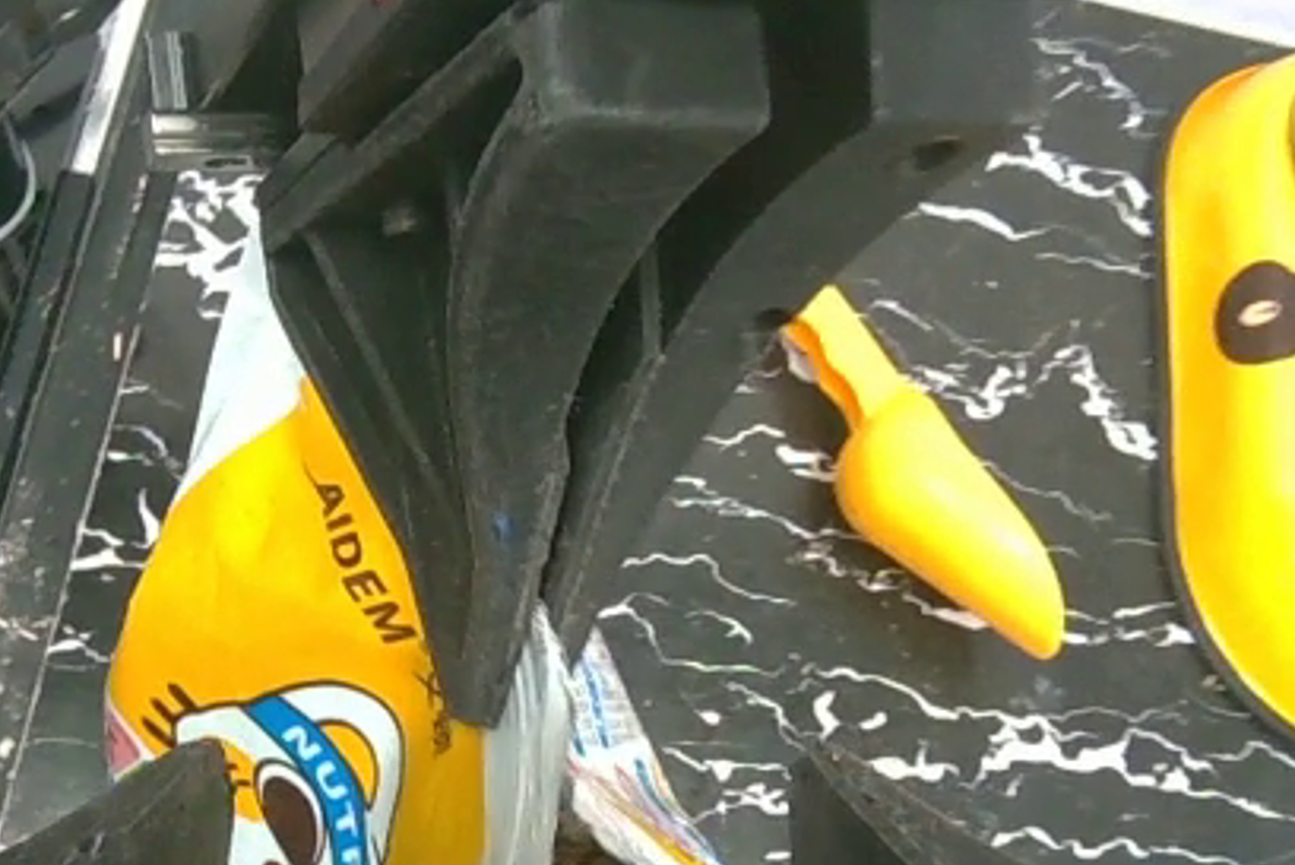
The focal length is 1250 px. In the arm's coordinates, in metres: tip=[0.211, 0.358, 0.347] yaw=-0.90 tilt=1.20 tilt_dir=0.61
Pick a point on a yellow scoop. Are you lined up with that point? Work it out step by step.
Yellow scoop: pixel (913, 486)
Where the gripper would land if lowered vertically: (462, 836)
Error right in the image ≈ 0.194 m
Error up in the image ≈ 0.172 m
Image right, in the arm's axes = (cos(yaw), sin(yaw)) = (cos(-0.90), sin(-0.90)) = (0.622, -0.783)
Image up, in the arm's axes = (-sin(yaw), cos(yaw)) = (0.783, 0.622)
Move = error right × image right + error up × image up = 0.194 × (0.622, -0.783) + 0.172 × (0.783, 0.622) = (0.255, -0.045) m
Goal = tip + move = (0.211, 0.358) + (0.255, -0.045) = (0.466, 0.313) m
Distance to move = √(0.255² + (-0.045)²) = 0.259 m
Lined up (within 0.02 m)? 0.259 ≥ 0.02, so no
